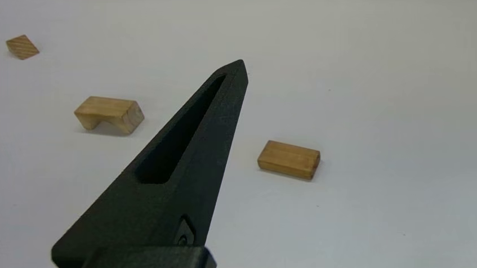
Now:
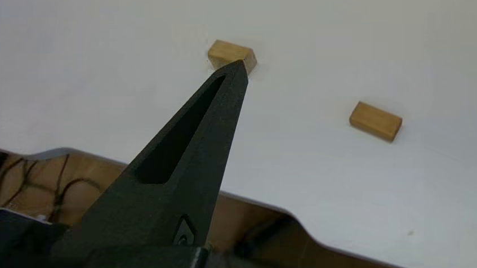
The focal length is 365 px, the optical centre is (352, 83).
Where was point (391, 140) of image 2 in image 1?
[310, 178]
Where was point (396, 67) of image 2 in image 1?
[309, 103]
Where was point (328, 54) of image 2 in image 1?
hidden
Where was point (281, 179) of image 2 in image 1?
hidden
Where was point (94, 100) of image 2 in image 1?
out of view
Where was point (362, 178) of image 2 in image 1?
[276, 228]
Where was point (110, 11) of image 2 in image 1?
out of view
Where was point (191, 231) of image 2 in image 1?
on the gripper
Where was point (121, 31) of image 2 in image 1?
out of view
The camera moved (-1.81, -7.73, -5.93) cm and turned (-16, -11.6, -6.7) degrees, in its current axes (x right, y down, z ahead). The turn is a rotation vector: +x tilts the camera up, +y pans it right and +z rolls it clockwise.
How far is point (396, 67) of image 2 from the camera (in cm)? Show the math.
Match in image 1: (309, 103)
Lens distortion: small
With the camera's turn undone = (309, 103) rotated by (16, 11.6, 6.7) degrees = (387, -1)
Disparity in y = -1 - 67 = -68 px
Pixels from centre = -1 - 83 = -84 px
Depth = (focal length * move down - pixels from centre * move ahead) / disparity = (365 * (-7.73) - (-84) * (-5.93)) / (-68) = (-2821.45 - 498.12) / (-68) = -3319.57 / (-68) = 48.8 cm
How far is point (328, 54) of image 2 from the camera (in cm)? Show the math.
Match in image 1: hidden, so can't triangulate
Estimated depth: about 51.0 cm
